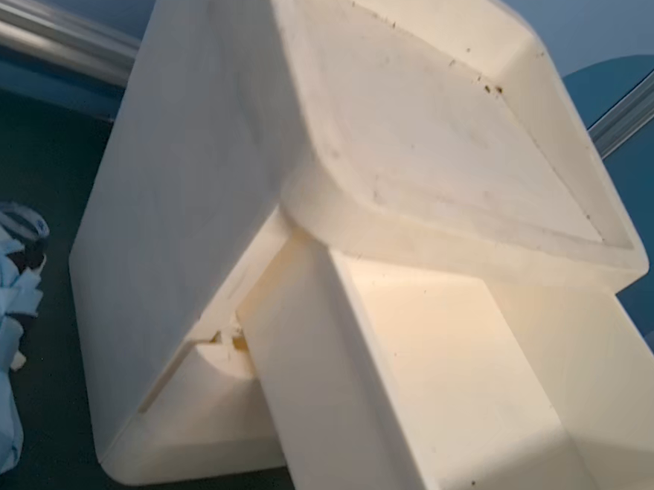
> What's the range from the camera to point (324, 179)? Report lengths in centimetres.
roughly 16.3 centimetres
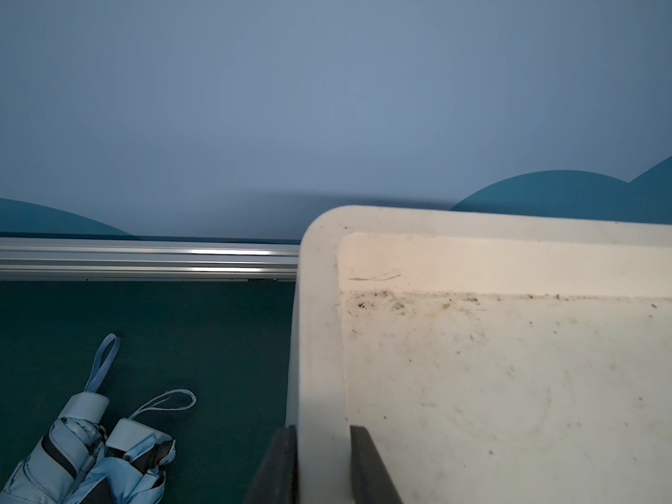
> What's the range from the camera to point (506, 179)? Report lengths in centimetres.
roughly 35.8 centimetres
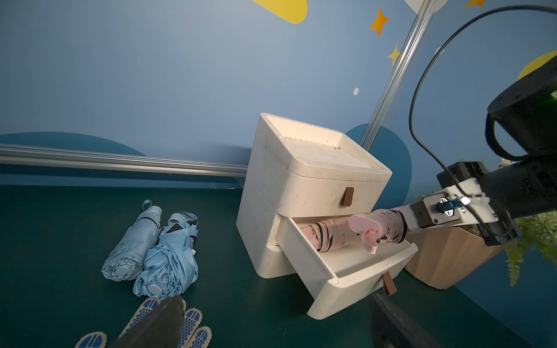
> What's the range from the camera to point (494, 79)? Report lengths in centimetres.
roughly 53.7 centimetres
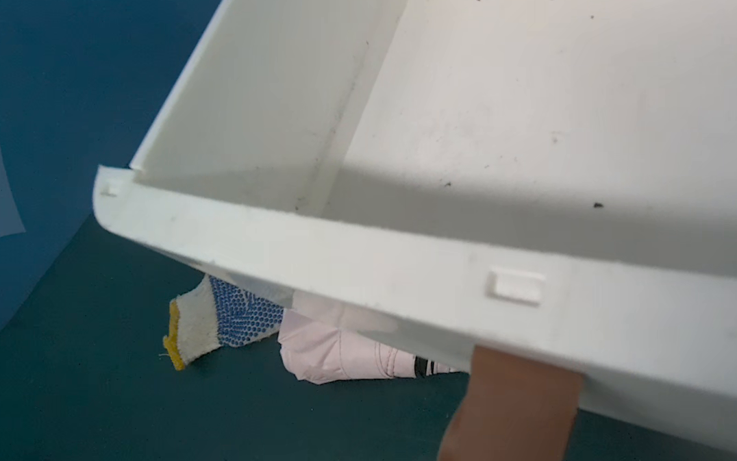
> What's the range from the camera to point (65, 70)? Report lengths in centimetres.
roughly 62.1 centimetres
